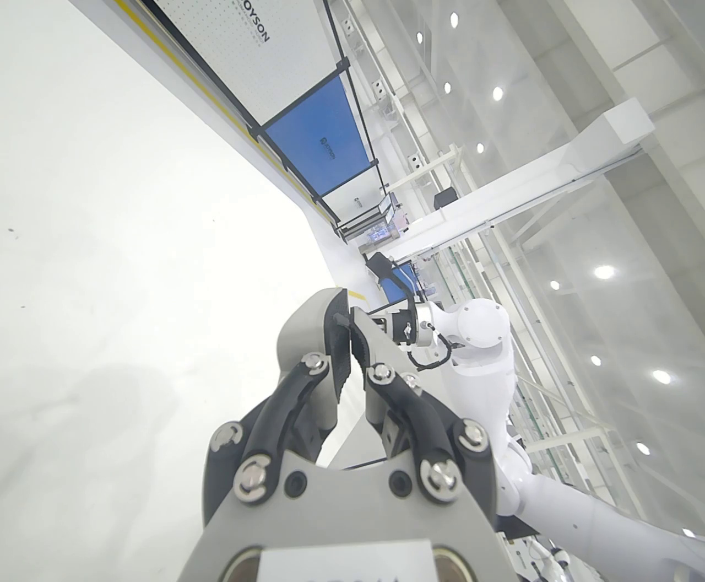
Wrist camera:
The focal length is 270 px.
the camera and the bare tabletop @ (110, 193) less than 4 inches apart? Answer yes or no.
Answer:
No.
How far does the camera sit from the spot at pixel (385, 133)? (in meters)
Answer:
4.150 meters.
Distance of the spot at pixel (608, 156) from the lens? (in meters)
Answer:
1.992 meters.
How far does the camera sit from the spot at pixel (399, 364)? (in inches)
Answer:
3.8 inches.
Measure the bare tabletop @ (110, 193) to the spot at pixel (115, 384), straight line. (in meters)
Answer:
0.166 meters.
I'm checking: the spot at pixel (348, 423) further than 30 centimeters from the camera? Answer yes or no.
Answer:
Yes.
